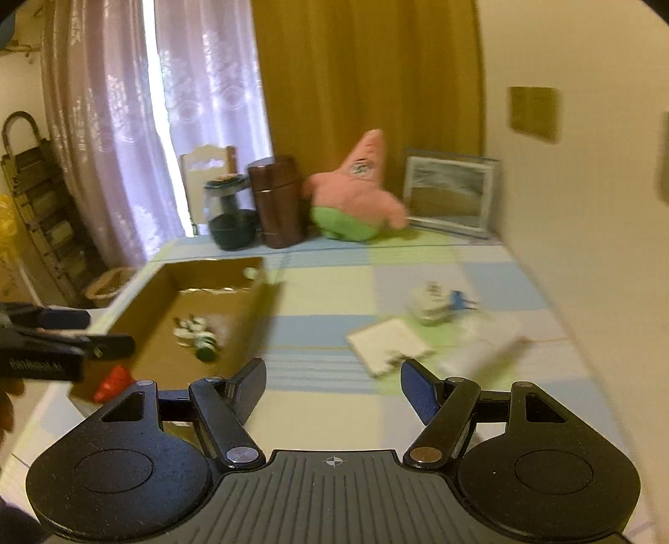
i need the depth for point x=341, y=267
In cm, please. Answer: 58.1 centimeters.
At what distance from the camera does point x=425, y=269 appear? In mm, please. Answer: 543 millimeters.
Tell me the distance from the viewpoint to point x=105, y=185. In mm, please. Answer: 1500 millimeters.
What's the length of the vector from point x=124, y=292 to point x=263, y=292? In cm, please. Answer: 35.9 centimeters.
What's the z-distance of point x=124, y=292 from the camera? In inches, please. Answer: 23.1 inches.
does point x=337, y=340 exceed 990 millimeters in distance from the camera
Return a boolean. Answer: False
